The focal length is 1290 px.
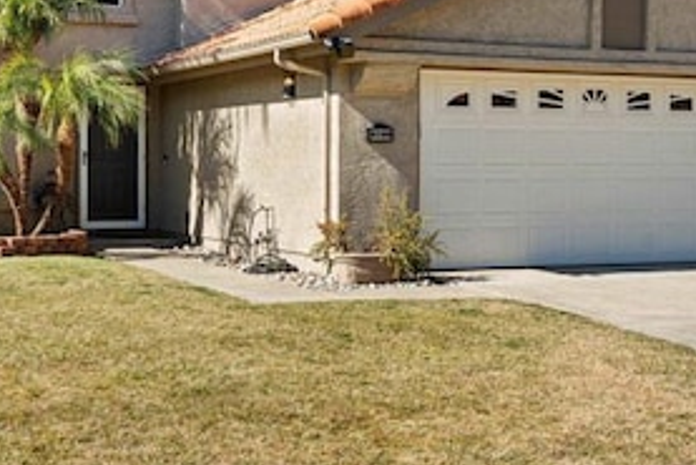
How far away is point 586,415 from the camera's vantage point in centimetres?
830

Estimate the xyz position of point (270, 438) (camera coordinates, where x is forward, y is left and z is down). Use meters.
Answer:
(7.42, 0.45, 1.17)

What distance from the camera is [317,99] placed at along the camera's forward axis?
1550 cm

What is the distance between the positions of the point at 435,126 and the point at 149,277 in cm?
396

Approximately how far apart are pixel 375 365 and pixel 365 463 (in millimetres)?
2656

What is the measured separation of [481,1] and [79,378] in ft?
28.4

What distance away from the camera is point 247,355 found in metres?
9.79

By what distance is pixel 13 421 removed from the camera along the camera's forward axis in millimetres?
7480

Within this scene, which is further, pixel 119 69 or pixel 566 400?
pixel 119 69

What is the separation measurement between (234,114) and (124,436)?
36.0 ft

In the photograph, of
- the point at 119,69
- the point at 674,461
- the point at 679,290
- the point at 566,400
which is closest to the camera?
the point at 674,461

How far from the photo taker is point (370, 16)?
47.5ft

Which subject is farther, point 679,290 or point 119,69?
point 119,69

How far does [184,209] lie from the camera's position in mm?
19456

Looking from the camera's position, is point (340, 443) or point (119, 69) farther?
point (119, 69)

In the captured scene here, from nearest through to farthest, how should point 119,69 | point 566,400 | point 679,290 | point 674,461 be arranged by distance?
point 674,461 < point 566,400 < point 679,290 < point 119,69

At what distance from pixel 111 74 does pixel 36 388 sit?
33.7ft

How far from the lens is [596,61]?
1641 cm

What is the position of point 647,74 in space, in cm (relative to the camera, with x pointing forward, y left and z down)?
(1699, -383, -205)

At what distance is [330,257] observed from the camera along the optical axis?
15.0 meters

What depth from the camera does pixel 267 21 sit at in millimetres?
18399

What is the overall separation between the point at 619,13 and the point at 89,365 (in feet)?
32.3

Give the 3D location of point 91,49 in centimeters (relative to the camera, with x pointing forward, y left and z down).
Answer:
(1972, 399, -286)
